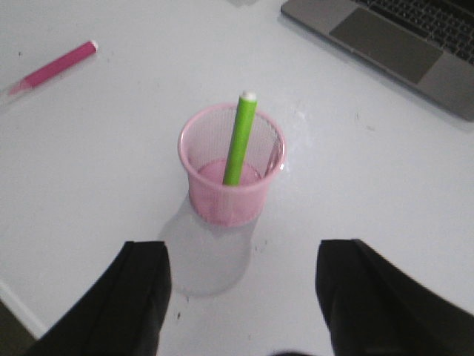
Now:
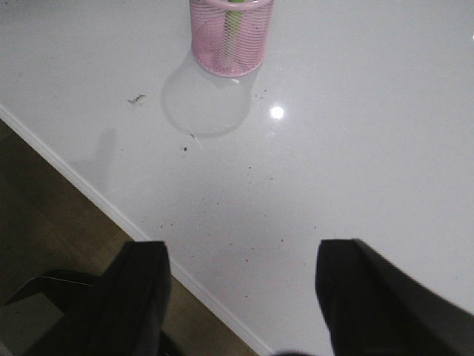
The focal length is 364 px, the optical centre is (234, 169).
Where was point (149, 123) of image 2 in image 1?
hidden
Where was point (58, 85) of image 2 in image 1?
[48, 238]
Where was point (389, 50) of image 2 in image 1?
[393, 191]
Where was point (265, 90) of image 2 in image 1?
[265, 240]
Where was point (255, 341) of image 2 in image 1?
out of view
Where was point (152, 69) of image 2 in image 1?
[148, 216]
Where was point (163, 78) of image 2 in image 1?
[159, 227]
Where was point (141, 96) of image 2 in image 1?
hidden
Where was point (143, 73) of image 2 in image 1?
[138, 222]
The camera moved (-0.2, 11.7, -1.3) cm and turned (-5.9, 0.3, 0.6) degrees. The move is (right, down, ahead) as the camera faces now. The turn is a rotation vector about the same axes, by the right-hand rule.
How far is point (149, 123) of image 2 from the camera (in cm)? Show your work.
Match in image 1: hidden, so can't triangulate
Depth ~ 36.5 cm
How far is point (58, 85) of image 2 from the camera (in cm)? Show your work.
Match in image 1: (48, 238)
Lens distortion: small
Without the rotation = (48, 238) rotated by (5.9, -0.3, -0.6) degrees = (49, 202)
Shift in y = 202 - 85 = 117 px
Pixels from centre = 202 - 169 = 33 px
Depth = (focal length * move down - pixels from centre * move ahead) / shift = (364 * 11.7 - 33 * (-1.3)) / 117 = (4258.8 - (-42.9)) / 117 = 4301.7 / 117 = 36.8 cm
